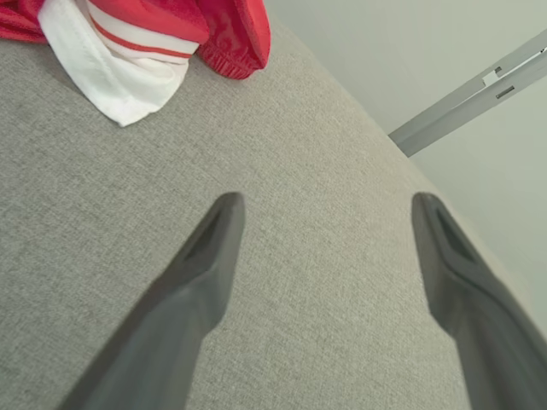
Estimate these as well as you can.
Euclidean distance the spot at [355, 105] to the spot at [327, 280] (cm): 26.7
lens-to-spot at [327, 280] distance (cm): 27.2
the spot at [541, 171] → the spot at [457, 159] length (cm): 17.4
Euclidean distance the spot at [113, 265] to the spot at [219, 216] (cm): 11.5
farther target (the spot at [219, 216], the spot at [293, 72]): spot at [293, 72]
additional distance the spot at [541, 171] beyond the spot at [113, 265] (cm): 62.2
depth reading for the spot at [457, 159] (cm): 84.1
